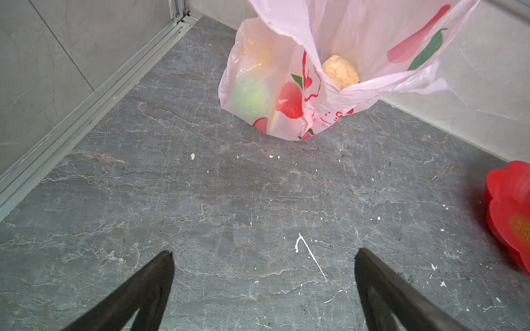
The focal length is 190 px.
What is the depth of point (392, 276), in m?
0.073
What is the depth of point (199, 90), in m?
0.352
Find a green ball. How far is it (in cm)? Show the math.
Pixel: (250, 97)
Opposite edges: (230, 93), (270, 101)
Apparent span = √((270 − 230)² + (101 − 93)²) = 41 px
Real span ≈ 6.9 cm
Distance from the camera = focal length × real span ÷ apparent span = 190 × 6.9 ÷ 41 = 32.0 cm
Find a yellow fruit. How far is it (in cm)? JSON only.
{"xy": [341, 71], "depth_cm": 38.9}
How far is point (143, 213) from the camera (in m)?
0.247
